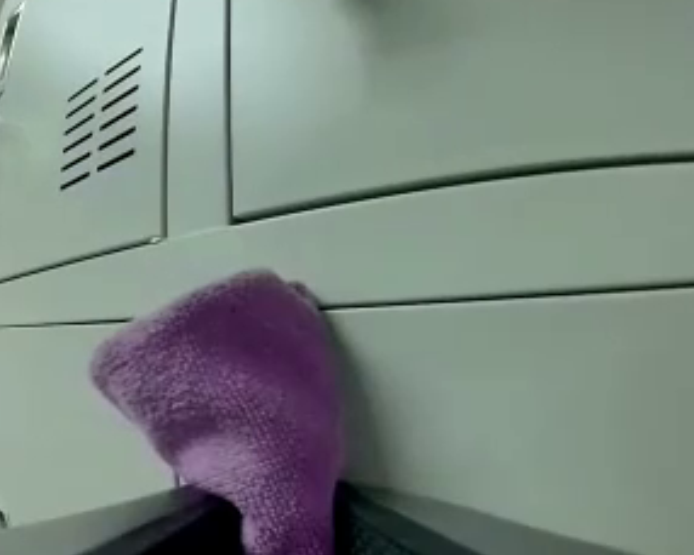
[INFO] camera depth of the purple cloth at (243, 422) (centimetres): 8
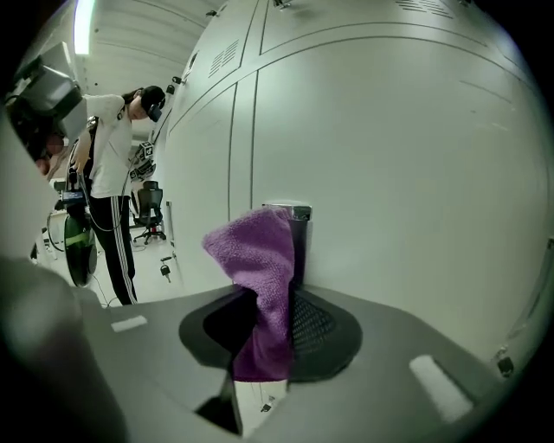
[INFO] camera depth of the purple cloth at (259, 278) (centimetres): 9
